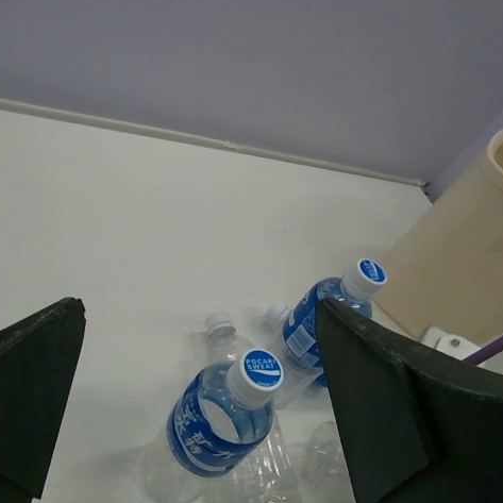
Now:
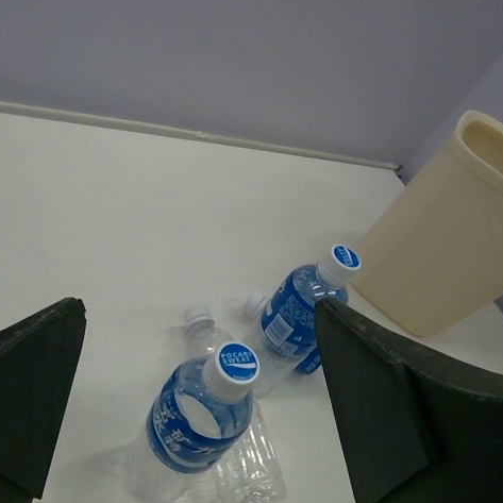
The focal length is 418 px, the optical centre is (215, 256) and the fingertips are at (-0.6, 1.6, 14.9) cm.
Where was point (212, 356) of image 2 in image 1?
[236, 362]
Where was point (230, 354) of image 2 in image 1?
[254, 360]
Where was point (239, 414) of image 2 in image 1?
[259, 421]
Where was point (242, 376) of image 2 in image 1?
[266, 383]
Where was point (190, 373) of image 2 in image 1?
[213, 378]
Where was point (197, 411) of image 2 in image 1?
[218, 415]
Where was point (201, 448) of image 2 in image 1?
[221, 452]
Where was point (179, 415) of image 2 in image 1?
[201, 417]
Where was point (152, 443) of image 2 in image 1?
[172, 445]
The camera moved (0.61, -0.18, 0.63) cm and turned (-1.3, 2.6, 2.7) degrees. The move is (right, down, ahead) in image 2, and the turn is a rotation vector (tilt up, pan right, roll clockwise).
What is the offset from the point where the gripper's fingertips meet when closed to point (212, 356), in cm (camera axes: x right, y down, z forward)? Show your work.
In image 1: (236, 362)
Lens distortion: small
Corrected for the turn = (236, 362) rotated by (1.3, -2.6, -2.7) degrees = (222, 351)
Shift in x = 222 - 212 = 10 px
Pixels from centre = 222 - 215 = 7 px
Depth = (focal length × move right - pixels from centre × move ahead) / shift = (418 × 0.61 - 7 × 0.63) / 10 = (254.98 - 4.41) / 10 = 250.57 / 10 = 25.1 cm
Right of the camera = (x - centre x) × depth / focal length = (212 - 215) × 25.1 / 418 = -0.2 cm
Down from the camera = (y - centre y) × depth / focal length = (356 - 256) × 25.1 / 418 = 6.0 cm
From the fingertips = (right, down, depth) - fingertips = (-0.2, 6.0, 25.1) - (-0.6, 1.6, 14.9) = (0.4, 4.4, 10.2) cm
Would the fingertips close on that exact spot? no
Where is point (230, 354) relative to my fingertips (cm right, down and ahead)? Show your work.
In image 1: (254, 360)
Lens distortion: small
Corrected for the turn = (254, 360) rotated by (1.3, -2.6, -2.7) degrees = (239, 348)
Shift in x = 239 - 230 = 9 px, too small to triangulate
Depth by eye ≈ 24.7 cm
Right of the camera = (x - centre x) × depth / focal length = (230 - 215) × 24.7 / 418 = 0.9 cm
Down from the camera = (y - centre y) × depth / focal length = (354 - 256) × 24.7 / 418 = 5.8 cm
From the fingertips = (right, down, depth) - fingertips = (0.9, 5.8, 24.7) - (-0.6, 1.6, 14.9) = (1.5, 4.2, 9.8) cm
Would the fingertips close on that exact spot? no
